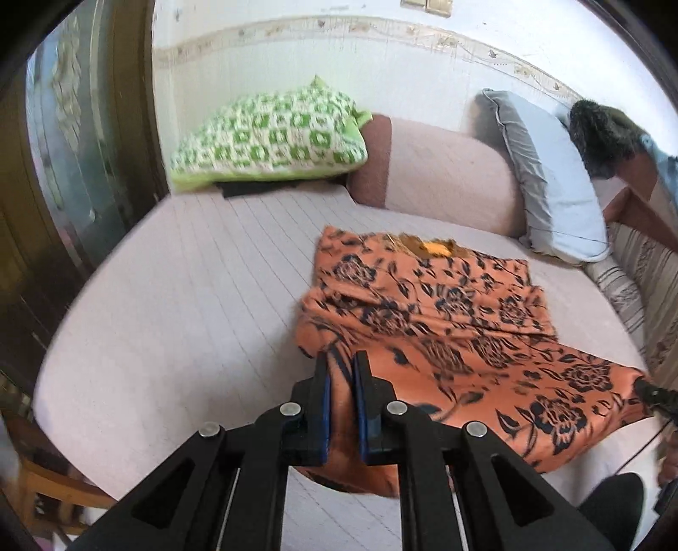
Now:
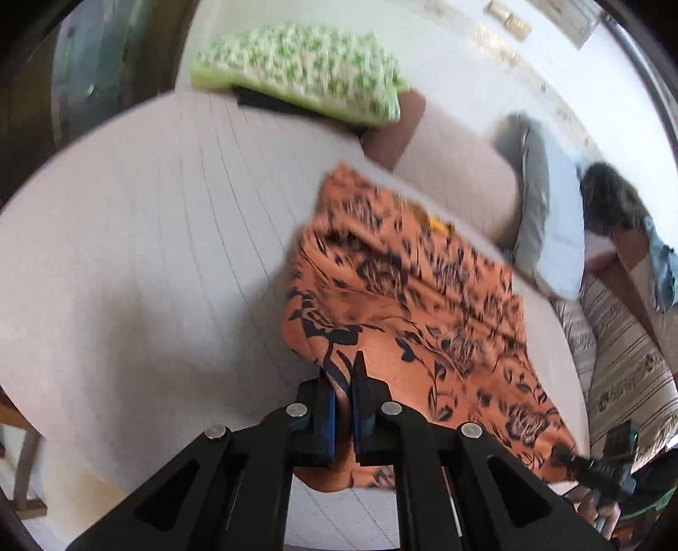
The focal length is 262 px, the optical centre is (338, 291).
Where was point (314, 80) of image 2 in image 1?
[276, 154]
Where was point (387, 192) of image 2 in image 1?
[376, 238]
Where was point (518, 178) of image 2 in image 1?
[507, 159]
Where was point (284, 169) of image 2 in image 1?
[278, 250]
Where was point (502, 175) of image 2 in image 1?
[488, 163]
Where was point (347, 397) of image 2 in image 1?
on the gripper
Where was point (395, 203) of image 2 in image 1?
[386, 245]
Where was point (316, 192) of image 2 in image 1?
[311, 262]
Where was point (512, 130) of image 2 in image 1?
[484, 111]
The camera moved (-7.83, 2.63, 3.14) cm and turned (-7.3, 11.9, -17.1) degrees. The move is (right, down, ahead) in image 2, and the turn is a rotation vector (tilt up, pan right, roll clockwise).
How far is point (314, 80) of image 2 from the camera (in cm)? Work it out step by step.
Same point in image 1: (276, 154)
Lens distortion: too large to triangulate
Depth by eye ≈ 39.9 cm
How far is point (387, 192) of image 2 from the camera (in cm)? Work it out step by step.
Same point in image 1: (376, 238)
Lens distortion: too large to triangulate
Depth by eye ≈ 43.2 cm
